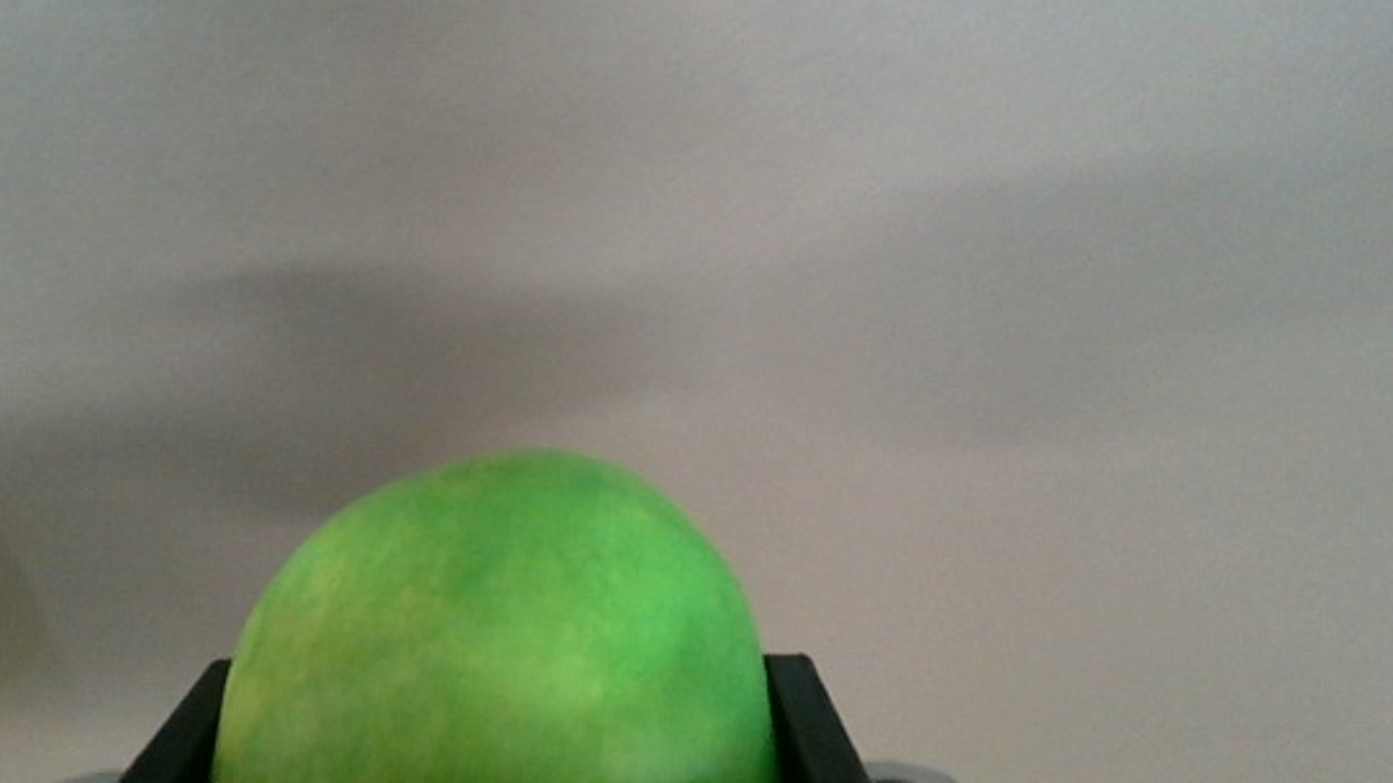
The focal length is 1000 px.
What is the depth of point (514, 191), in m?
0.271
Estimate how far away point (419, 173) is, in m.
0.270
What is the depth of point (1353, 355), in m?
0.282
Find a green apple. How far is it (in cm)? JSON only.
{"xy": [496, 730], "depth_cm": 11.1}
